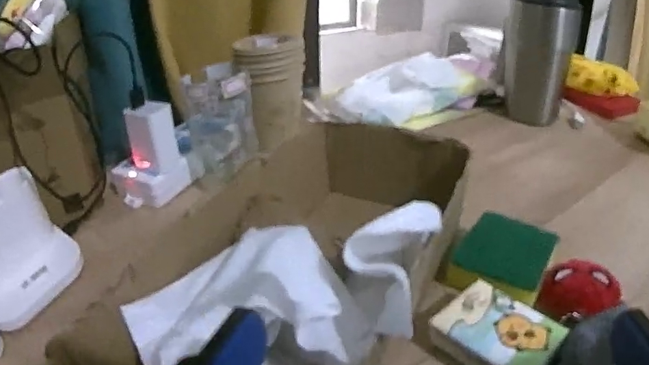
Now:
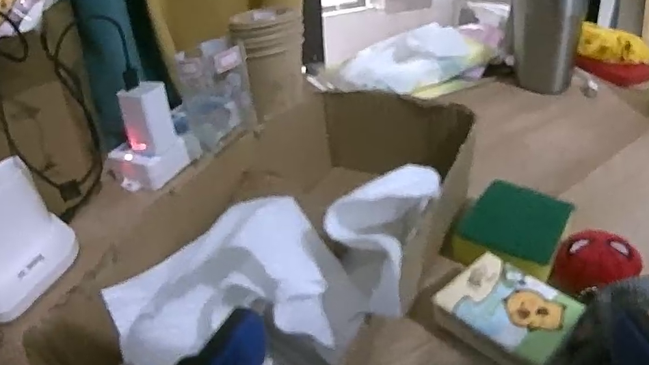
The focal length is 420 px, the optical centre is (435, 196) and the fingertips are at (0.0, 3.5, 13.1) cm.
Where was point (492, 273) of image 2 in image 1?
[484, 298]
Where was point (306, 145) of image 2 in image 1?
[307, 173]
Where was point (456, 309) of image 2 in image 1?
[451, 330]
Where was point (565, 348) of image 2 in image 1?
out of view
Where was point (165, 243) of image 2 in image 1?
[178, 263]
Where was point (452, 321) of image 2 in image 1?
[447, 341]
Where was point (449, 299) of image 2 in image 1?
[445, 322]
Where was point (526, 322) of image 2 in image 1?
[514, 343]
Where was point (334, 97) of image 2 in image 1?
[334, 127]
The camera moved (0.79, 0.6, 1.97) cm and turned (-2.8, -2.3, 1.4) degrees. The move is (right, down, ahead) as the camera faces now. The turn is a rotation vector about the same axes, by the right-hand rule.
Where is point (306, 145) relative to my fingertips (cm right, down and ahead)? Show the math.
In image 1: (307, 173)
Lens distortion: small
Without the rotation = (307, 173) rotated by (2.8, 2.3, -1.4) degrees = (324, 156)
Shift in x = 324 - 306 = 18 px
Pixels from centre = 324 - 435 = -111 px
Depth = (focal length * move right - pixels from centre * move ahead) / shift = (420 * 0.79 - (-111) * 1.97) / 18 = (331.8 - (-218.67)) / 18 = 550.47 / 18 = 30.6 cm
Right of the camera: about -9.8 cm
Down from the camera: about -3.8 cm
Offset = (right, down, depth) - fingertips = (-9.8, -3.8, 30.6) - (0.0, 3.5, 13.1) = (-9.8, -7.3, 17.5) cm
Between the fingers? no
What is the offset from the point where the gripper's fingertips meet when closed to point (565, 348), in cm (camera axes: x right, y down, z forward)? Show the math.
In image 1: out of view, so can't triangulate
Depth by eye: about 17.3 cm
Right of the camera: about 5.8 cm
Down from the camera: about 6.8 cm
Offset = (right, down, depth) - fingertips = (5.8, 6.8, 17.3) - (0.0, 3.5, 13.1) = (5.8, 3.3, 4.2) cm
Between the fingers? no
